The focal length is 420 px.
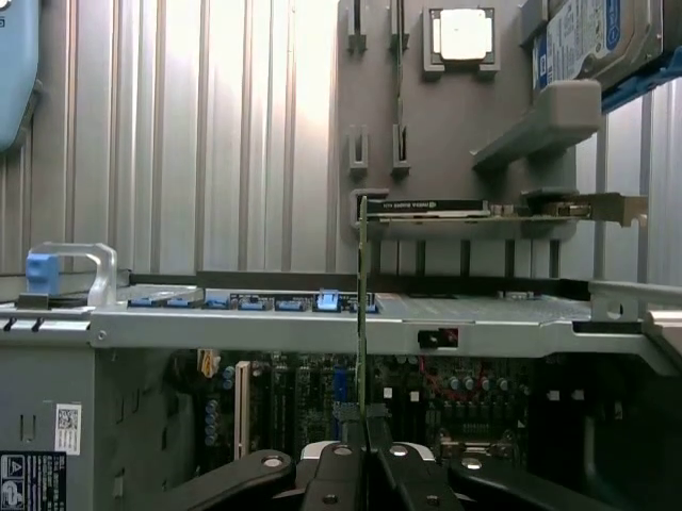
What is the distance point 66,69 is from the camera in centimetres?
37.5

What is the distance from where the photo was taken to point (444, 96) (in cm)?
36.5

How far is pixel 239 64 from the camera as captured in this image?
374 millimetres

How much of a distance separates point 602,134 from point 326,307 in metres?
0.313

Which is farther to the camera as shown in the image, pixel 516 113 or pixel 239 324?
pixel 516 113

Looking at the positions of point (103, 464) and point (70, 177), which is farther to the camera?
point (70, 177)

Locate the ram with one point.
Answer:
(363, 277)

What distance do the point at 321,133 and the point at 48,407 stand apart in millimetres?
280

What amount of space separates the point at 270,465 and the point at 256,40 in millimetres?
379

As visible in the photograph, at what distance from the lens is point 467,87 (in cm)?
36.5

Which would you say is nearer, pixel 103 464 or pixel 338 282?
pixel 103 464

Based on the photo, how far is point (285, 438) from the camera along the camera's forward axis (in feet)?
1.165

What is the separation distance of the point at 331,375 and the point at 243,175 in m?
0.191

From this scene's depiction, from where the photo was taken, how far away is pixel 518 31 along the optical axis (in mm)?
366

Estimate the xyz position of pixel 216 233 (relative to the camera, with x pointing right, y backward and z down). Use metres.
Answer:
(-0.110, -0.373, -0.024)

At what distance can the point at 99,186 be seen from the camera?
14.76 inches

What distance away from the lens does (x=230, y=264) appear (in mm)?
373

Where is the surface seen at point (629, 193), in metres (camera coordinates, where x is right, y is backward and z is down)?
(0.260, -0.373, -0.060)
